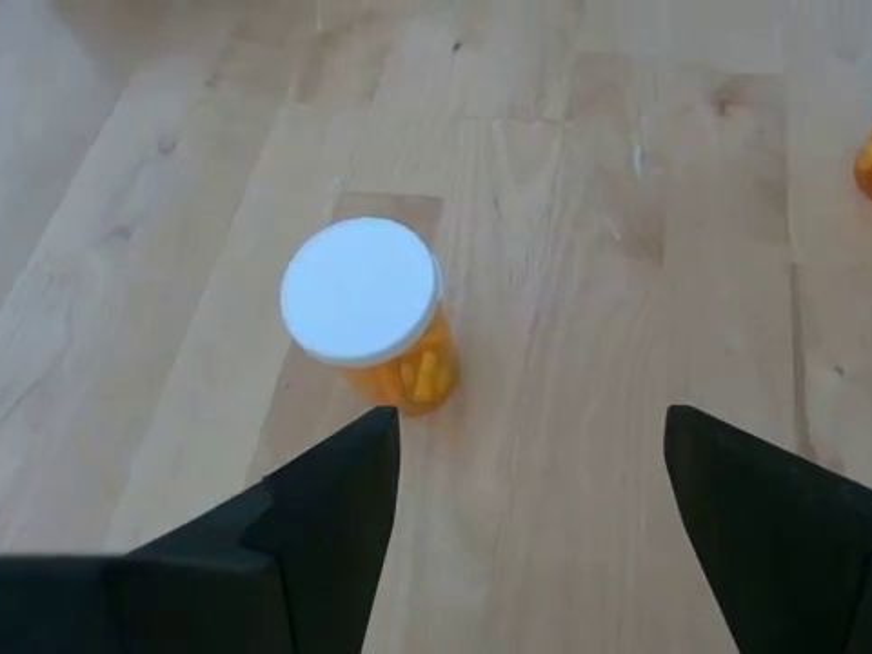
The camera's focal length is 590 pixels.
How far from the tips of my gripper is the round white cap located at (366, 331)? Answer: 0.066 m.
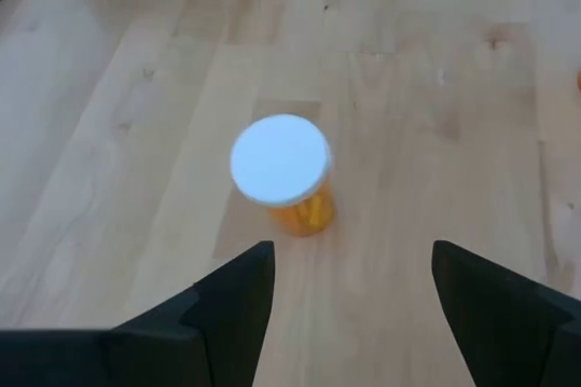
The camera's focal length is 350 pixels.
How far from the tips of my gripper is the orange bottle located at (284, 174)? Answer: 0.059 m.
